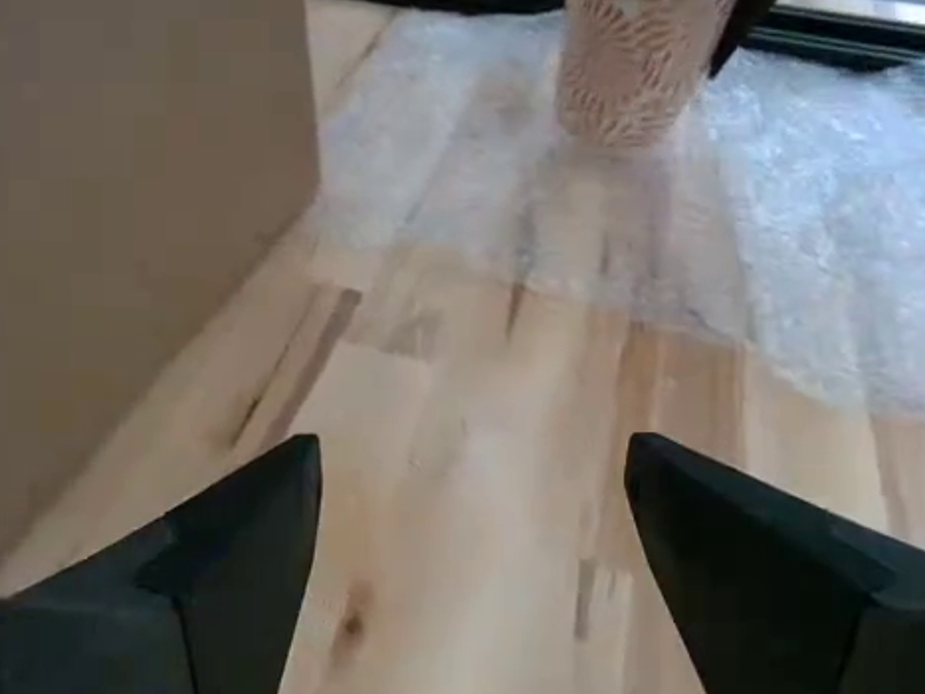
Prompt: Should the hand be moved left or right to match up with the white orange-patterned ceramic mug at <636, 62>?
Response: I'd say right.

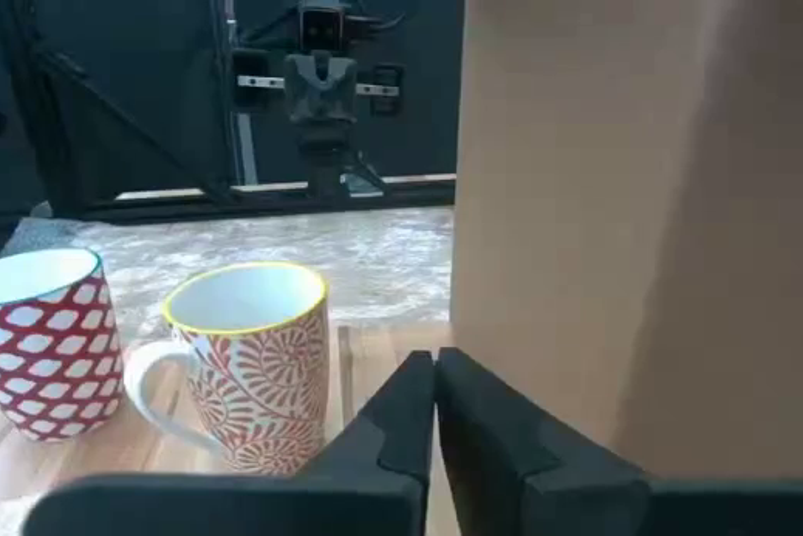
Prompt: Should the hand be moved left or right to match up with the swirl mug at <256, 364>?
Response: I'd say left.

